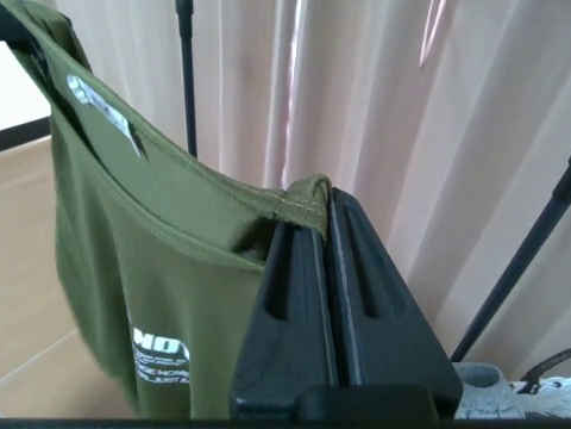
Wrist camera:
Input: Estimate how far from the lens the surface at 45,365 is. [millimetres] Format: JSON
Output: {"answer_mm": 1046}
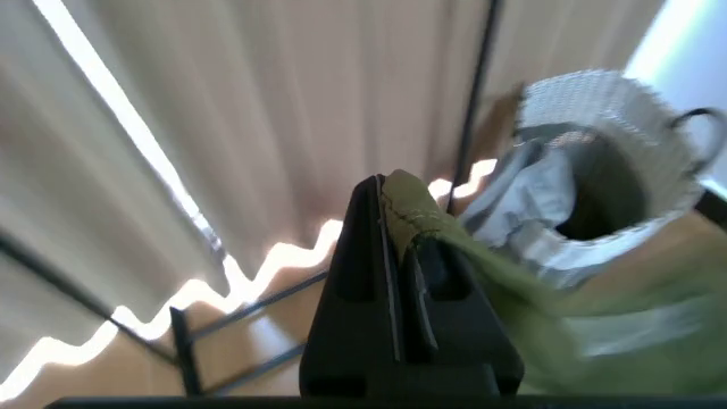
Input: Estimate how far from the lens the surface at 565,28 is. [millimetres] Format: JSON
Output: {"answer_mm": 924}
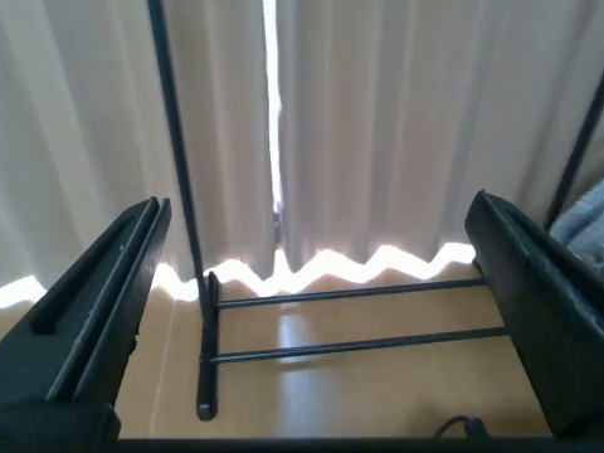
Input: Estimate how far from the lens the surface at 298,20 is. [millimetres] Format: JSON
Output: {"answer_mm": 773}
